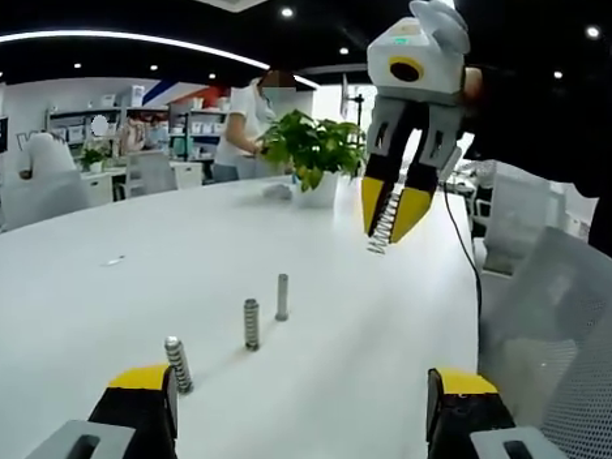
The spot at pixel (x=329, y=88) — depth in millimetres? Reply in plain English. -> The depth is 5296 mm.
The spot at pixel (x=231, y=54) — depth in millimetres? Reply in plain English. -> The depth is 3678 mm.
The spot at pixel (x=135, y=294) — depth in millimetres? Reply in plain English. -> The depth is 339 mm.
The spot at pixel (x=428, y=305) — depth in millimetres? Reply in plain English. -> The depth is 365 mm.
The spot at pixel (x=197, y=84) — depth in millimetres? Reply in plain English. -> The depth is 4832 mm.
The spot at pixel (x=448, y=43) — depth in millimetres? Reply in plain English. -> The depth is 149 mm.
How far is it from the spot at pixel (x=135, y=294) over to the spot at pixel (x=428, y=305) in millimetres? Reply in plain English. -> Around 430 mm, point to point.
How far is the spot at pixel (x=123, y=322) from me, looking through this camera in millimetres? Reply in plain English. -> It's roughly 273 mm from the lens.
